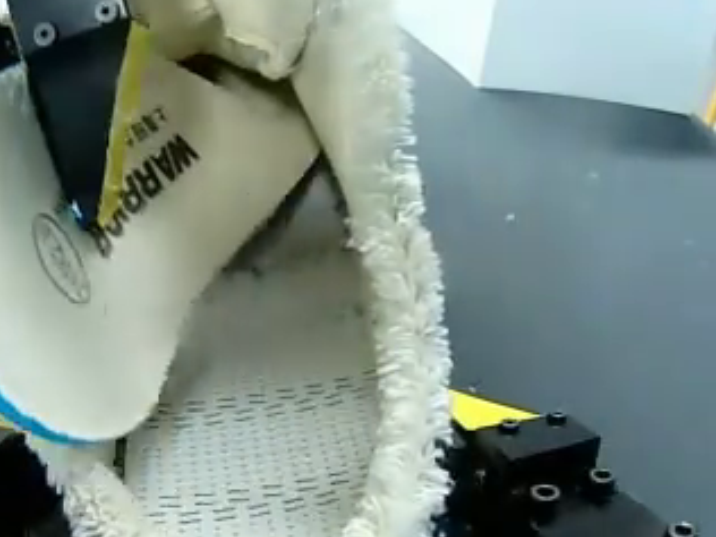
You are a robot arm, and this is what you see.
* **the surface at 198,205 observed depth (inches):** 4
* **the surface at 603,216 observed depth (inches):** 9
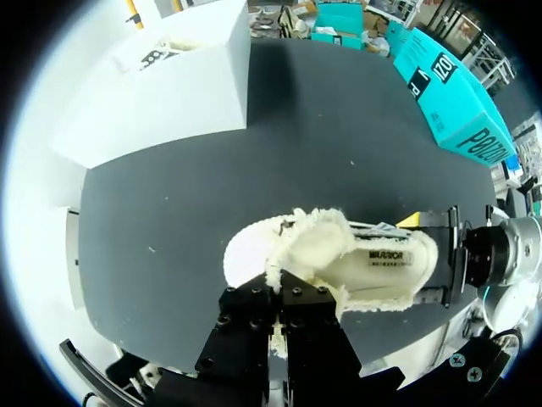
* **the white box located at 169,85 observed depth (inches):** 5
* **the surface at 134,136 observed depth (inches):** 7
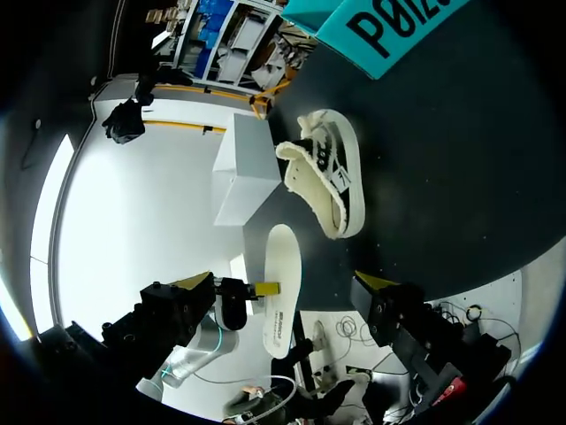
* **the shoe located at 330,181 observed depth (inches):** 11
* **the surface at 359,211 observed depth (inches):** 12
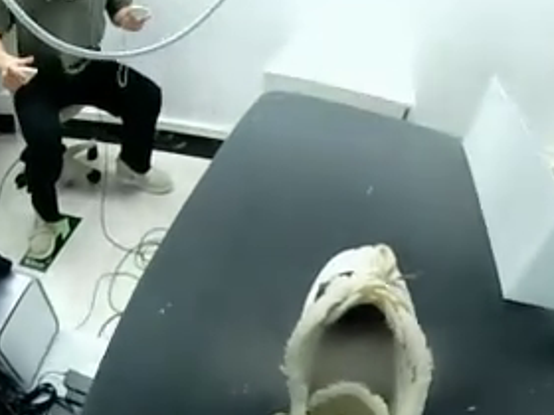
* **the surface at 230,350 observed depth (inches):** 13
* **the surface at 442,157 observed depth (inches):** 25
